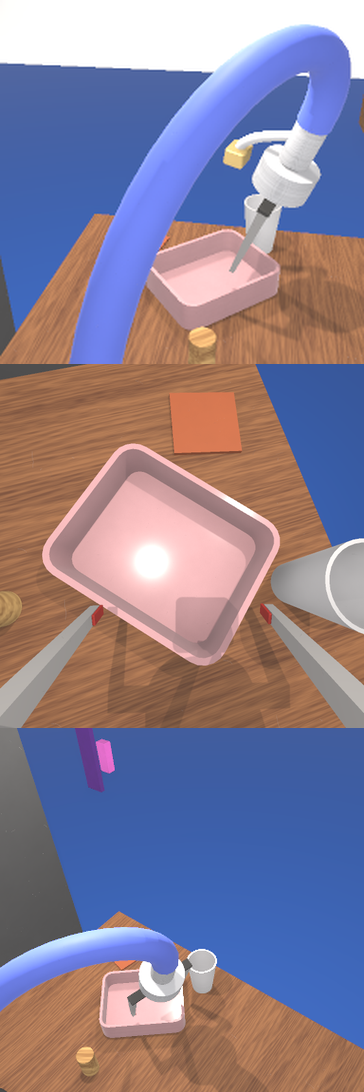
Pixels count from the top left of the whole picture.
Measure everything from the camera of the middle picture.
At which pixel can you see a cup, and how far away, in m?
(314, 586), 0.150 m

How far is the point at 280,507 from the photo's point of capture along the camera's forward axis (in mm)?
246

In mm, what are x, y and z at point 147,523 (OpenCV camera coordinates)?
(-39, -25, 229)

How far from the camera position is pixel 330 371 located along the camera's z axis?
1.235 m

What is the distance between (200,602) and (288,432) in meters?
1.302

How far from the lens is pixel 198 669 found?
0.691ft

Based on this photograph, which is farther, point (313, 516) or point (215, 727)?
point (313, 516)

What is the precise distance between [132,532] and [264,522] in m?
0.139

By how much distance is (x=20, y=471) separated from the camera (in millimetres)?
233

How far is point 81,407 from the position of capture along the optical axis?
0.824ft

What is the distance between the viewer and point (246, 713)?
8.14 inches

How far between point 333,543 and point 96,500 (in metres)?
1.221

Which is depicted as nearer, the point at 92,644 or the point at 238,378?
the point at 92,644

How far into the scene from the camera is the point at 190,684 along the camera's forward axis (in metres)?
0.208

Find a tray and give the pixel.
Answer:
[164, 552]

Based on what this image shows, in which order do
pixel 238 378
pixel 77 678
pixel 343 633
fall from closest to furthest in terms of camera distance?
pixel 77 678
pixel 343 633
pixel 238 378

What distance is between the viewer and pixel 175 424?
25.1 centimetres

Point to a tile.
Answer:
(205, 423)

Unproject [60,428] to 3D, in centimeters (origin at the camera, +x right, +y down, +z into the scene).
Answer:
(-14.7, -14.2, 24.5)

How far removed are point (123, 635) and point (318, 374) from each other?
5.770ft
